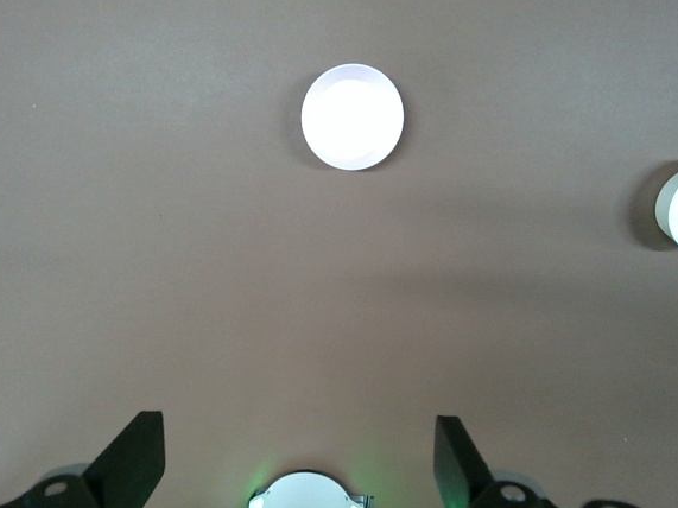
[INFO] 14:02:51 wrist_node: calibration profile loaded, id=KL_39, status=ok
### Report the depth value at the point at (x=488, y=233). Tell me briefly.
61.6 centimetres.

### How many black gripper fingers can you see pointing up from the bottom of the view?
There are two black gripper fingers.

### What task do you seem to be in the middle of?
No clear task can be made out, as nothing is being held and only round white objects are in front of me.

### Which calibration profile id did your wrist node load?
The calibration profile id is KL_39.

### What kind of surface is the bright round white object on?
A plain greyish-brown surface

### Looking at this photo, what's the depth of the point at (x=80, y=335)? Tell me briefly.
About 66.5 centimetres.

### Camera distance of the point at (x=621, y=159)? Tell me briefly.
Roughly 59.0 centimetres from the viewpoint.

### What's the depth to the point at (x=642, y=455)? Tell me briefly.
Estimated at 68.7 centimetres.

